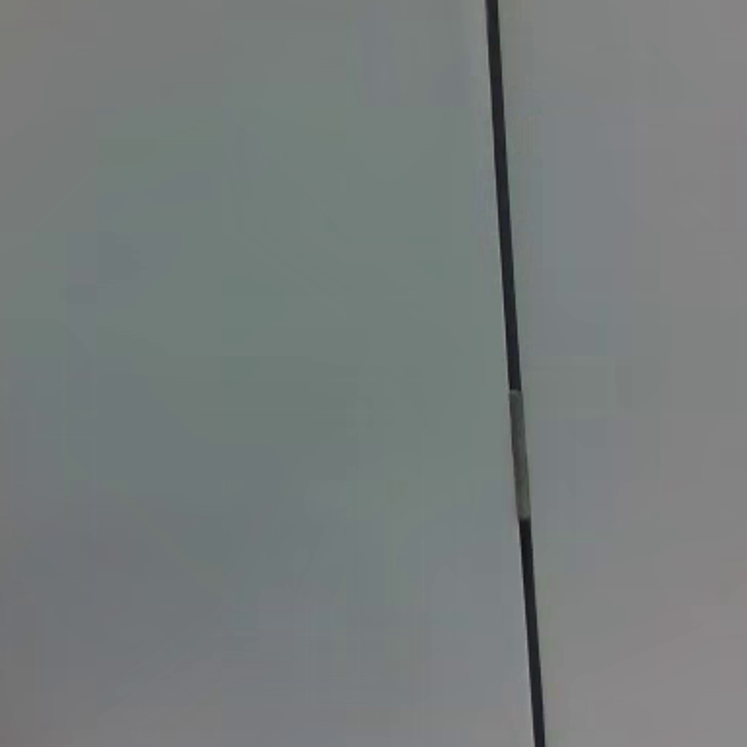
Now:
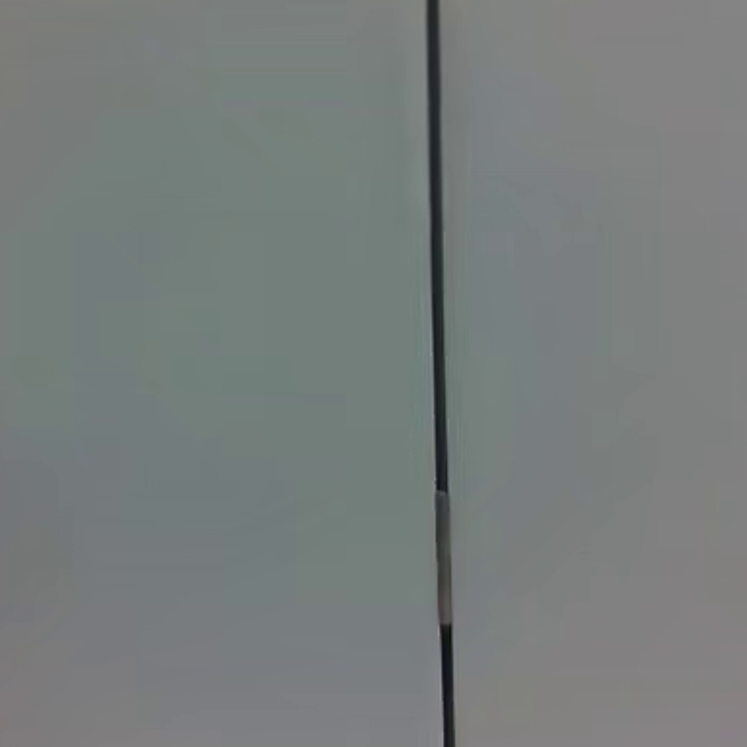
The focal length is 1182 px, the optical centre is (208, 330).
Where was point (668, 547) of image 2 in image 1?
[739, 432]
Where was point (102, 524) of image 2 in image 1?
[184, 437]
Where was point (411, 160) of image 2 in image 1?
[471, 66]
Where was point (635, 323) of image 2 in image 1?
[700, 215]
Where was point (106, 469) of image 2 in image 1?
[185, 385]
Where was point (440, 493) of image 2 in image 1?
[514, 392]
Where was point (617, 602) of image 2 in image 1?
[691, 488]
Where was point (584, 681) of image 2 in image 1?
[661, 566]
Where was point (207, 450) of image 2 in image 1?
[282, 361]
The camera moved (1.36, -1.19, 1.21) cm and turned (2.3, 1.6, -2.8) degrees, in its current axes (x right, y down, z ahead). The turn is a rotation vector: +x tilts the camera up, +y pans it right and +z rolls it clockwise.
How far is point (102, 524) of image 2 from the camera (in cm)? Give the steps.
In image 1: (184, 437)
Lens distortion: small
With the camera's turn undone = (184, 437) rotated by (-2.3, -1.6, 2.8) degrees = (144, 483)
Shift in x = 144 − 102 = 42 px
Pixels from centre = 144 − 208 = -64 px
Depth = (focal length × move right − pixels from centre × move ahead) / shift = (1182 × 1.36 − (-64) × 1.21) / 42 = (1607.52 − (-77.44)) / 42 = 1684.96 / 42 = 40.1 cm
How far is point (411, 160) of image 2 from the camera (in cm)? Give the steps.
In image 1: (471, 66)
Lens distortion: small
With the camera's turn undone = (471, 66) rotated by (-2.3, -1.6, 2.8) degrees = (446, 129)
Shift in x = 446 − 411 = 35 px
Pixels from centre = 446 − 208 = 238 px
Depth = (focal length × move right − pixels from centre × move ahead) / shift = (1182 × 1.36 − 238 × 1.21) / 35 = (1607.52 − 287.98) / 35 = 1319.54 / 35 = 37.7 cm
